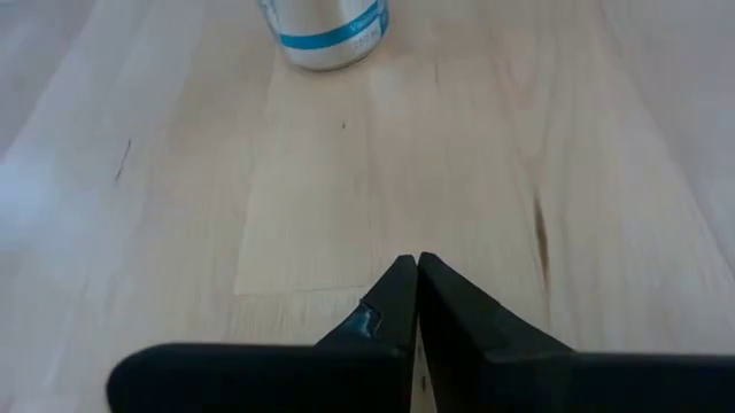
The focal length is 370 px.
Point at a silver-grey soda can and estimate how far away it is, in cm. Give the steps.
Pixel: (327, 30)
Endpoints: (273, 34), (383, 34)
Size in the image = 383 - 273 = 110 px
Actual size: about 5.2 cm
Depth = focal length * actual size / size in the image = 370 * 5.2 / 110 = 17.5 cm
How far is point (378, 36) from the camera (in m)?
0.180
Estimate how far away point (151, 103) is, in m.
0.197
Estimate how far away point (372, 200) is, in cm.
14.2
